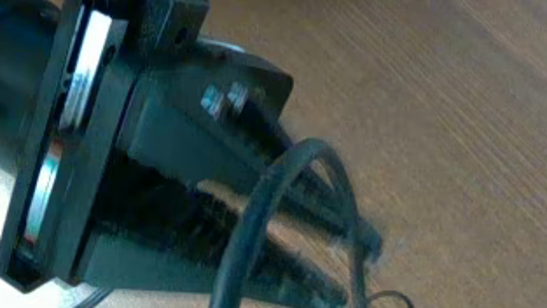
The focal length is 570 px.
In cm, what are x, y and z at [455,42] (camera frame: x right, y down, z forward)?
(17.5, -10.7, 58.6)

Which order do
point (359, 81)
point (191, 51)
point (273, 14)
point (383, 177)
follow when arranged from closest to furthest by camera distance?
point (191, 51)
point (383, 177)
point (359, 81)
point (273, 14)

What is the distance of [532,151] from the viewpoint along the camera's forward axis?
20.76 inches

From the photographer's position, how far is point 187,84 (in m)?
0.154

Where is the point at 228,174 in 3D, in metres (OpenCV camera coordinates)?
(-0.013, 0.006, 0.154)

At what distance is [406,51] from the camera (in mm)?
589

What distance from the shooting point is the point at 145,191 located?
0.181 m

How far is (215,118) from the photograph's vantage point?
0.504ft

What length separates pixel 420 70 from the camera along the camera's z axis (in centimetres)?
57.7

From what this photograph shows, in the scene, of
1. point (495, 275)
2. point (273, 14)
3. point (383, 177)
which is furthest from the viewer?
point (273, 14)

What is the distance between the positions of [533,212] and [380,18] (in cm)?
24.4

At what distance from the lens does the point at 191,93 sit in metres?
0.154

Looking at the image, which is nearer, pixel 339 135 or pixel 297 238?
pixel 297 238

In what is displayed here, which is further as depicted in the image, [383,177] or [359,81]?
[359,81]

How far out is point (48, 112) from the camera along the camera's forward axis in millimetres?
153

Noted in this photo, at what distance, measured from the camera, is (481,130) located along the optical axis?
1.776 feet

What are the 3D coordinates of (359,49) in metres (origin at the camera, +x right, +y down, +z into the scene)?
(0.084, -0.104, 0.597)

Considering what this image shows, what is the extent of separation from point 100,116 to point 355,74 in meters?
0.457

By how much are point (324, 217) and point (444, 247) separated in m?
0.365

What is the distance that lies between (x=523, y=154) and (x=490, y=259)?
10.2 cm

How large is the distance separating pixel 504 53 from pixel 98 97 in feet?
1.664

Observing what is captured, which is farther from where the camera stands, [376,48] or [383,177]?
[376,48]

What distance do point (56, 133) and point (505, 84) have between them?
1.615 feet
